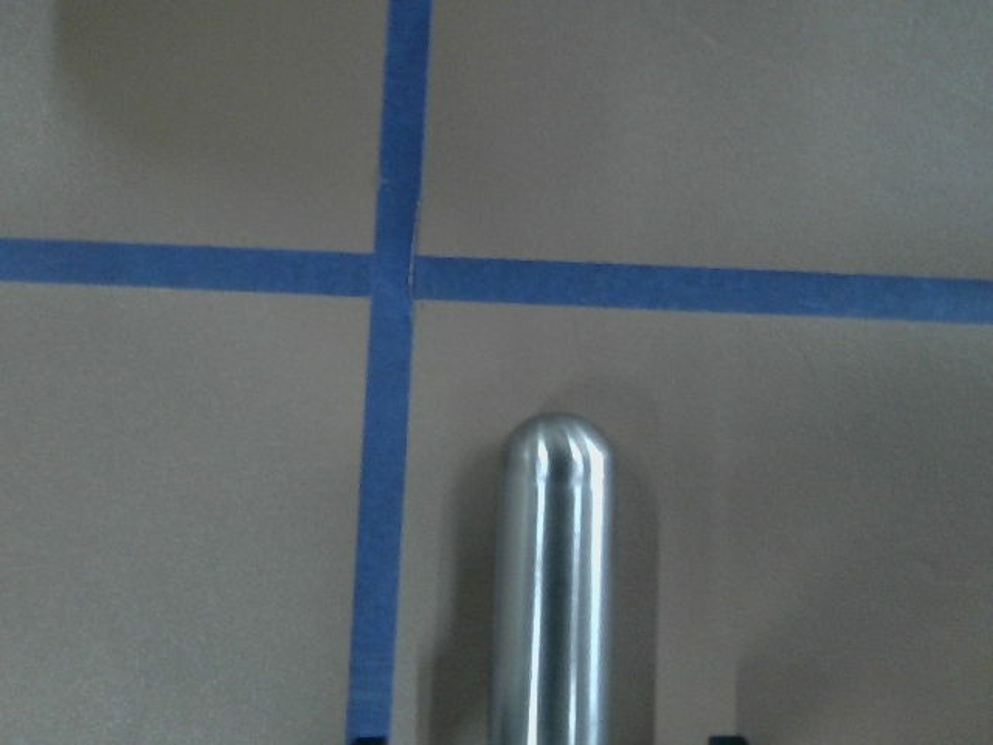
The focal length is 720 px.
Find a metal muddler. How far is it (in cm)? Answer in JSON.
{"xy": [553, 554], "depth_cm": 15.0}
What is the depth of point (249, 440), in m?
0.161
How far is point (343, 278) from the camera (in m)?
0.162
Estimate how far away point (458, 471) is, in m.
0.160
